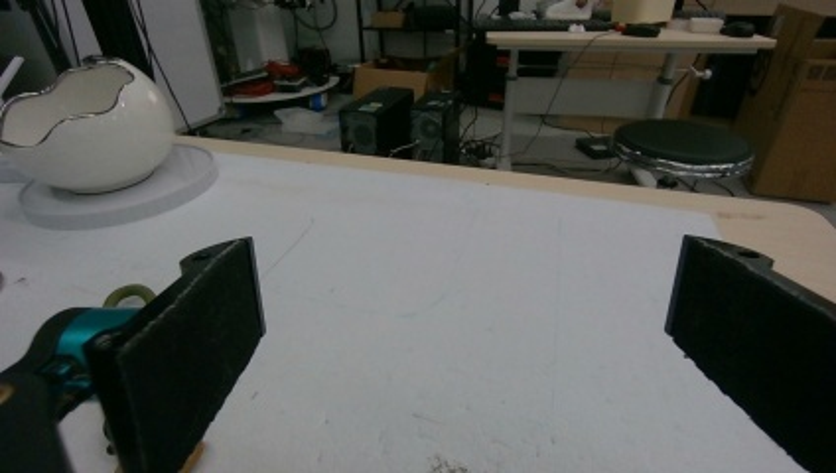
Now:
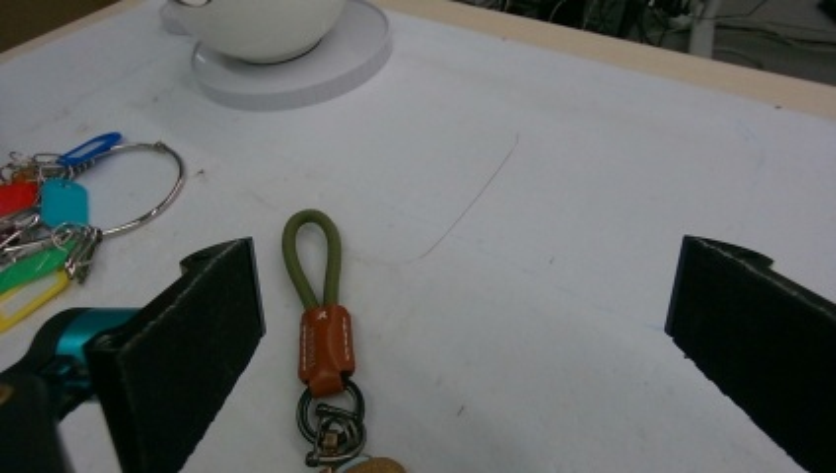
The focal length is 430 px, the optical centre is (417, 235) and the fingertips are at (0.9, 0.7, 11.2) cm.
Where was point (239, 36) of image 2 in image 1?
[71, 170]
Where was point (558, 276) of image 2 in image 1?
[337, 299]
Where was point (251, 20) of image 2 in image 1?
[82, 156]
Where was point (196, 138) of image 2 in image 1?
[18, 256]
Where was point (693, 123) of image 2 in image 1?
[433, 198]
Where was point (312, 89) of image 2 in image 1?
[141, 206]
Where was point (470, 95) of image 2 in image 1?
[278, 199]
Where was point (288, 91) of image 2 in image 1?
[119, 209]
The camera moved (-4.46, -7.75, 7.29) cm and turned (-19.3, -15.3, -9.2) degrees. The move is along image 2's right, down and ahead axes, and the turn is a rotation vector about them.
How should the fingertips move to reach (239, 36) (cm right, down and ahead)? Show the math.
Same point in image 1: (71, 170)
Lens distortion: small
With the camera's turn undone = (71, 170) rotated by (19.3, 15.3, 9.2) degrees = (225, -15)
Shift in y = -15 - 36 = -51 px
Pixels from centre = -15 - 235 = -250 px
Depth = (focal length * move down - pixels from centre * move ahead) / shift = (430 * (-7.75) - (-250) * 7.29) / (-51) = (-3332.5 - (-1822.5)) / (-51) = -1510 / (-51) = 29.6 cm
Right of the camera ≈ -12.4 cm
Down from the camera ≈ -13.9 cm
From the fingertips = (right, down, depth) - fingertips = (-12.4, -13.9, 29.6) - (0.9, 0.7, 11.2) = (-13.3, -14.6, 18.4) cm
If I closed now, would that point be between the fingertips? no
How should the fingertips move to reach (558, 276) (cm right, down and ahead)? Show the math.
Same point in image 1: (337, 299)
Lens distortion: small
With the camera's turn undone = (337, 299) rotated by (19.3, 15.3, 9.2) degrees = (456, 148)
Shift in y = 148 - 276 = -128 px
Pixels from centre = 148 - 235 = -87 px
Depth = (focal length * move down - pixels from centre * move ahead) / shift = (430 * (-7.75) - (-87) * 7.29) / (-128) = (-3332.5 - (-634.23)) / (-128) = -2698.27 / (-128) = 21.1 cm
Right of the camera = (x - centre x) * depth / focal length = (558 - 417) * 21.1 / 430 = 6.9 cm
Down from the camera = (y - centre y) * depth / focal length = (276 - 235) * 21.1 / 430 = 2.0 cm
From the fingertips = (right, down, depth) - fingertips = (6.9, 2.0, 21.1) - (0.9, 0.7, 11.2) = (6.0, 1.3, 9.9) cm
If I closed now, would that point be between the fingertips? no
